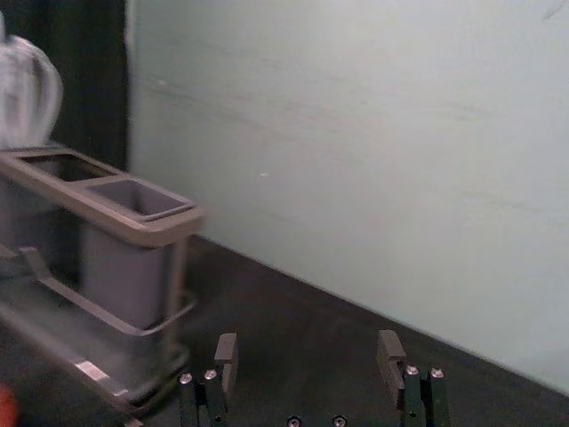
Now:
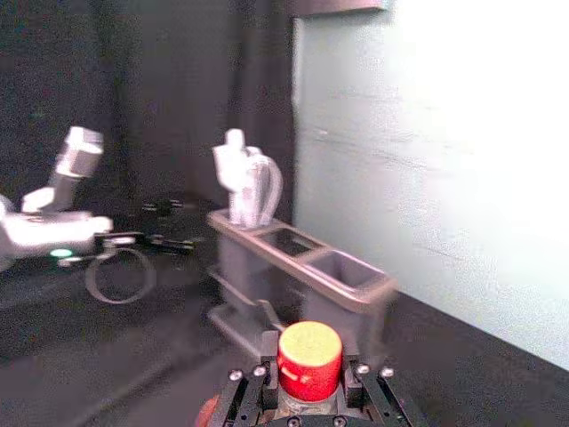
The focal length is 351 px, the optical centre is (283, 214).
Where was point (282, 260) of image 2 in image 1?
[48, 184]
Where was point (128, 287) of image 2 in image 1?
out of view
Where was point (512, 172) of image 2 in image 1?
[344, 137]
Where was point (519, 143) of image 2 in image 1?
[351, 109]
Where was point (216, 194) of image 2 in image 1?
hidden
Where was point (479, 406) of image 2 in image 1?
[302, 356]
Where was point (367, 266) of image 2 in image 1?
[173, 197]
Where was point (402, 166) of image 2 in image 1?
[245, 126]
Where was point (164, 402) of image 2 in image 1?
out of view
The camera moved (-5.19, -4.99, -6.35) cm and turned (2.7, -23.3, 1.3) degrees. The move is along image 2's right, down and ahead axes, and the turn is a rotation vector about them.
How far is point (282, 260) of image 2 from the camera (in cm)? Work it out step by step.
Same point in image 1: (48, 184)
Lens distortion: small
With the camera's turn undone = (48, 184) rotated by (-2.7, 23.3, -1.3) degrees = (218, 207)
Shift in x = 218 - 282 = -64 px
Pixels from centre = 218 - 283 = -65 px
Depth = (focal length * move right - pixels from centre * move ahead) / shift = (351 * (-5.19) - (-65) * (-6.35)) / (-64) = (-1821.69 - 412.75) / (-64) = -2234.44 / (-64) = 34.9 cm
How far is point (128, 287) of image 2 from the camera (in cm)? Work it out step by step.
Same point in image 1: out of view, so can't triangulate
Depth ~ 55.0 cm
